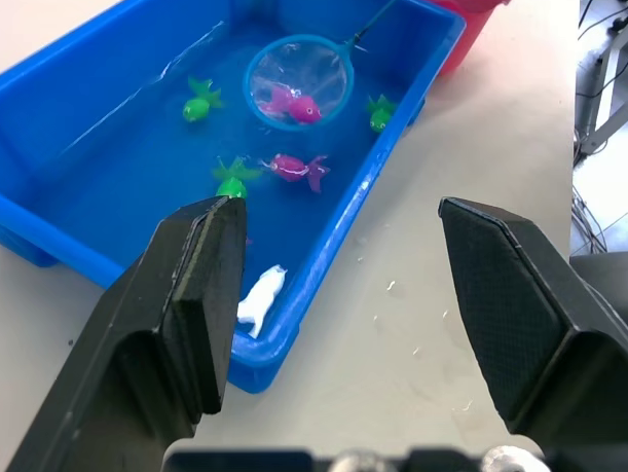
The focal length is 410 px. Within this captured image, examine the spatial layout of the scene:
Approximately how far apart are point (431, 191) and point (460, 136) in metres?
0.082

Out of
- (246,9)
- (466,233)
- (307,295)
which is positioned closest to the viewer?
(466,233)

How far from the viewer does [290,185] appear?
26.5cm

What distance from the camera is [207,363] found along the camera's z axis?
64 mm

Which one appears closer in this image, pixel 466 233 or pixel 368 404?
pixel 466 233

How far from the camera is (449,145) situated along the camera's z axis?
13.72 inches

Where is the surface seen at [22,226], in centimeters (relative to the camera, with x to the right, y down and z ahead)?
(-12.3, -0.4, 17.1)

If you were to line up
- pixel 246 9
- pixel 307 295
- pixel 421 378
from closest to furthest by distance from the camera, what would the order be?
pixel 307 295, pixel 421 378, pixel 246 9

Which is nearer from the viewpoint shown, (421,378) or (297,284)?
(297,284)

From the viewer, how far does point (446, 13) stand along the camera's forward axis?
281mm

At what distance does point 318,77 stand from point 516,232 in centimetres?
22.1

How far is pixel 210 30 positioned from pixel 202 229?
0.939 feet

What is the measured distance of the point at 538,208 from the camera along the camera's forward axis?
13.04 inches

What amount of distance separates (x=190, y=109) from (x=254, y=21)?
113mm

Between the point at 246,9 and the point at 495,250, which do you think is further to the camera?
the point at 246,9

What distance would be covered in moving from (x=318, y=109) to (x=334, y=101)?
1.3 centimetres

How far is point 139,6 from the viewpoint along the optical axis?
239mm

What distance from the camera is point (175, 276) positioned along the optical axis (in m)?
0.061

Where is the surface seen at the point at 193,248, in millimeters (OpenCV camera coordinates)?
(-19, 2, 65)

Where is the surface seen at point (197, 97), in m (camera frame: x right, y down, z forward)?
(-0.083, -0.100, 0.290)

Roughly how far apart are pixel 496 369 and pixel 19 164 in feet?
0.815

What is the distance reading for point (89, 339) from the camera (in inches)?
2.15

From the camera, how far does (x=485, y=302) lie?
2.93 inches
